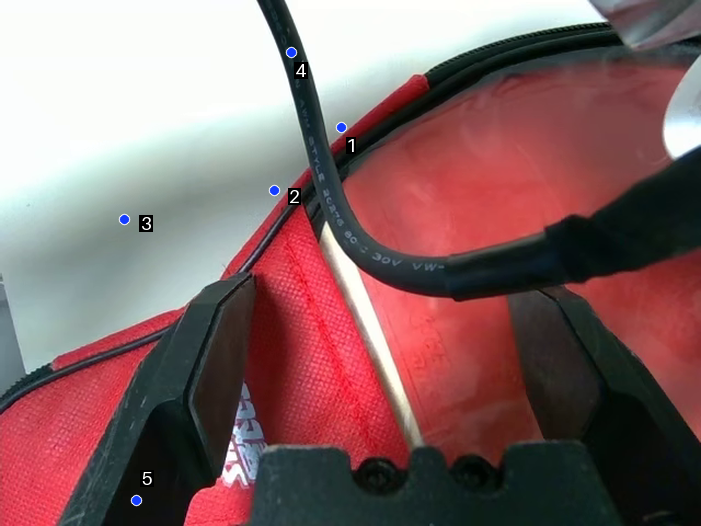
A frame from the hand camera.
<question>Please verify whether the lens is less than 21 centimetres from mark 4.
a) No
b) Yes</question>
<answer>b</answer>
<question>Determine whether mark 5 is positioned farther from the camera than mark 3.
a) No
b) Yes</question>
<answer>a</answer>
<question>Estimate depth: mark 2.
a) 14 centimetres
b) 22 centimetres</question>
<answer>a</answer>
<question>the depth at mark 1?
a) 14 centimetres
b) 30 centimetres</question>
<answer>a</answer>
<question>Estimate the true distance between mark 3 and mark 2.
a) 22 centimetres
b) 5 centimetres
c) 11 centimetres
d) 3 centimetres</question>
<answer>b</answer>
